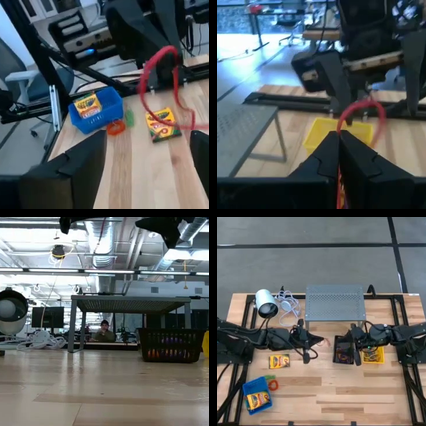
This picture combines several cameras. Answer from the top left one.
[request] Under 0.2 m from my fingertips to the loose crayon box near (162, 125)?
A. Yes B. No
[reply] B. No
